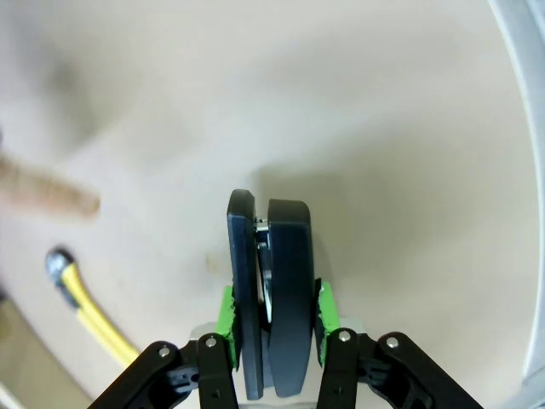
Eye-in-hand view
(1) Would you say point (x=364, y=50) or point (x=79, y=269) is farther from the camera?
Solution: point (x=79, y=269)
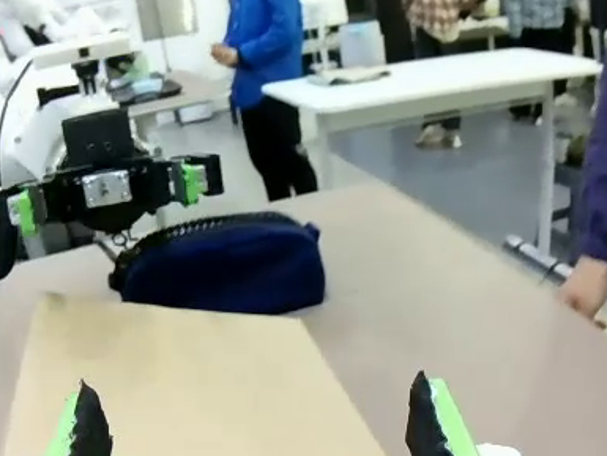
(2) Would you say point (x=462, y=177) or the navy pouch at (x=216, y=267) is farther from the camera?
Solution: point (x=462, y=177)
